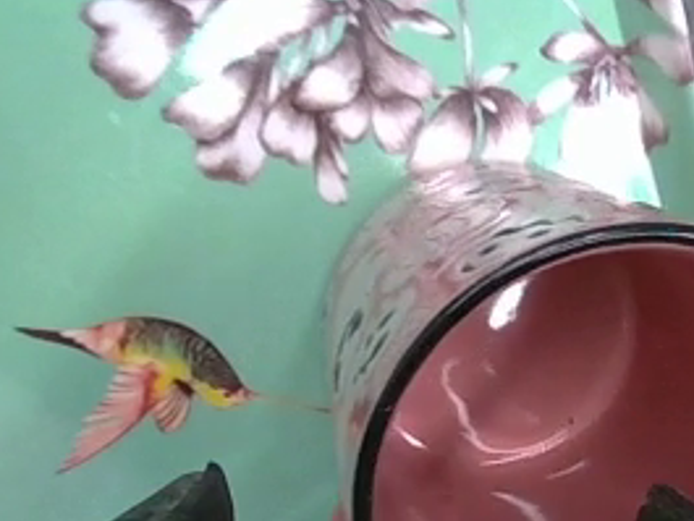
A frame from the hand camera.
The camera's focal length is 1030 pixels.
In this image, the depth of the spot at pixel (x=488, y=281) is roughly 15 centimetres.
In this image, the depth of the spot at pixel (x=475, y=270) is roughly 15 centimetres.
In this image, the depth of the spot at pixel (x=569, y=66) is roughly 26 centimetres.
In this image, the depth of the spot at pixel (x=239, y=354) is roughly 27 centimetres.
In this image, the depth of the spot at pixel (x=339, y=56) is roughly 26 centimetres.
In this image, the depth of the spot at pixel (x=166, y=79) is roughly 26 centimetres.
